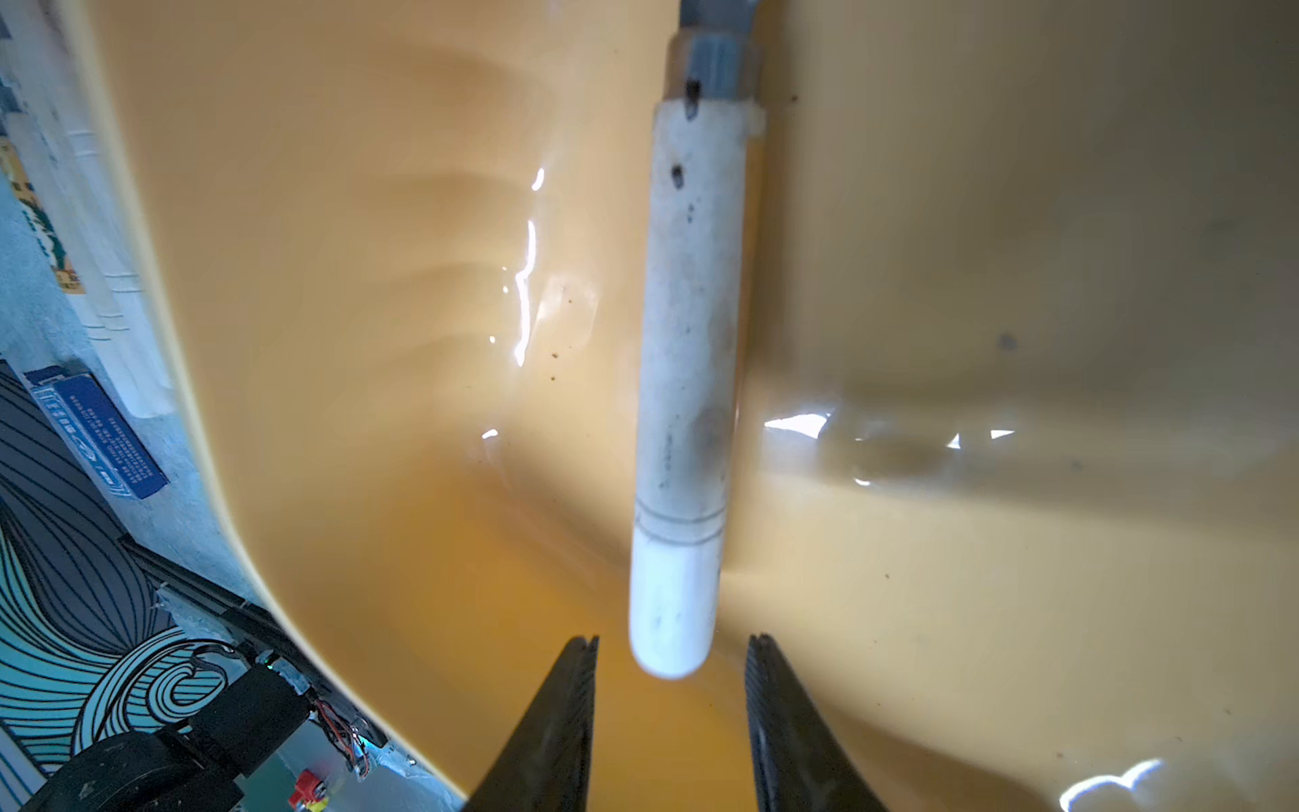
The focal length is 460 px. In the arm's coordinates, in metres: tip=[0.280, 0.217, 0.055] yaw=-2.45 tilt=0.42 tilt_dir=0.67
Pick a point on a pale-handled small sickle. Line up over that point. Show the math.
Pale-handled small sickle: at (685, 393)
Spot straight below the gripper: (688, 607)
Gap right in the picture ≈ -0.003 m
Gap up in the picture ≈ 0.049 m
Picture right, in the arm's axes = (cos(yaw), sin(yaw)) = (cos(-2.45), sin(-2.45)) = (-0.770, -0.638)
Picture up, in the arm's axes = (-sin(yaw), cos(yaw)) = (0.638, -0.770)
Move = gap right × picture right + gap up × picture up = -0.003 × (-0.770, -0.638) + 0.049 × (0.638, -0.770) = (0.034, -0.036) m
Goal = tip + move = (0.280, 0.217) + (0.034, -0.036) = (0.314, 0.181) m
Length of the move = √(0.034² + (-0.036)²) = 0.050 m
Lined up before moving (within 0.02 m)? 0.050 ≥ 0.02, so no
